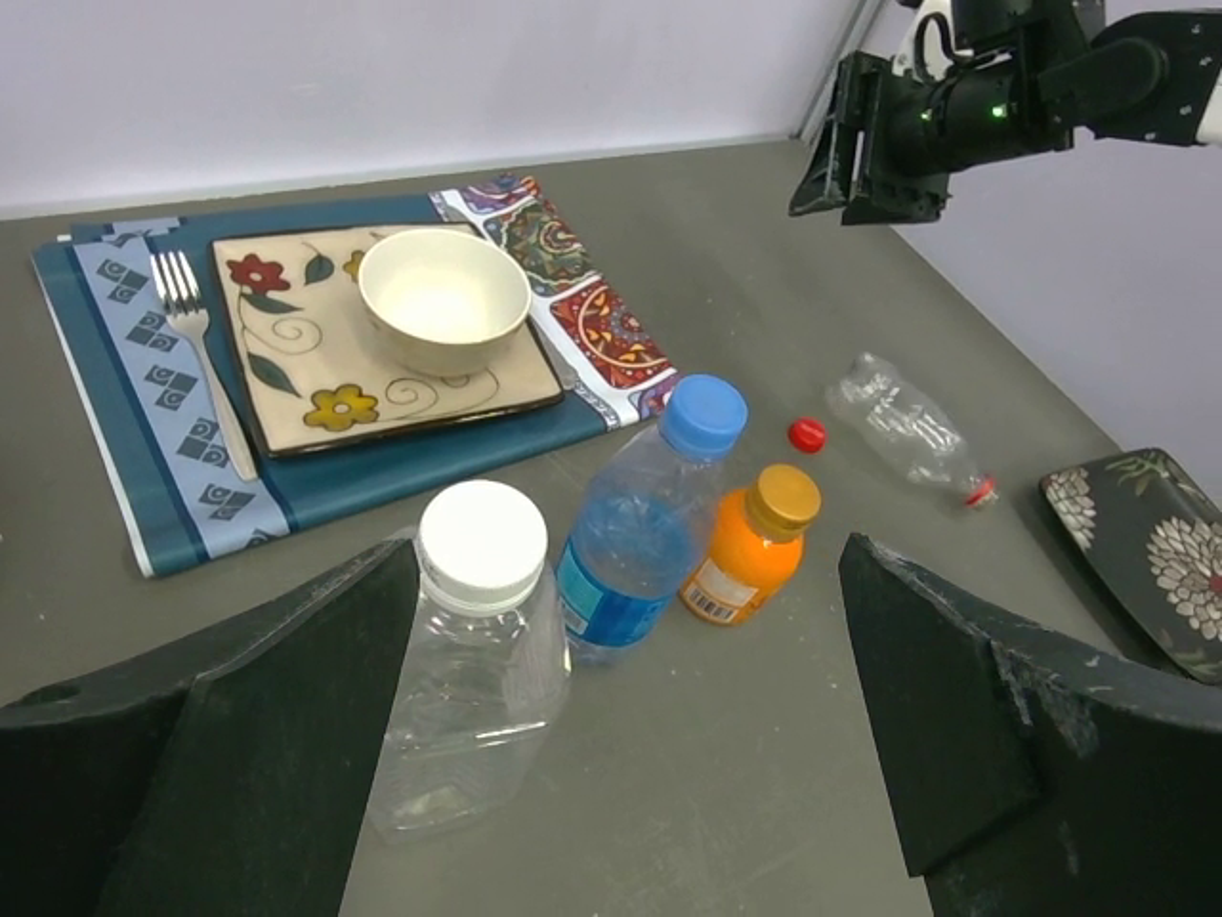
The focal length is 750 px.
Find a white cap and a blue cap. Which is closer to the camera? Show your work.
White cap: pixel (482, 545), depth ~ 22.5 cm
Blue cap: pixel (701, 425), depth ~ 29.2 cm
Depths: 22.5 < 29.2
Answer: white cap
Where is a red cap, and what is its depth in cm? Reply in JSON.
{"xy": [808, 434], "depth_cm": 60.8}
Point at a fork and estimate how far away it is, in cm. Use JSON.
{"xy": [172, 272], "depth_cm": 53.6}
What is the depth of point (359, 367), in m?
0.530
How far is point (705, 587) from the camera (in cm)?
47.1
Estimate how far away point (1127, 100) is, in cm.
36.4
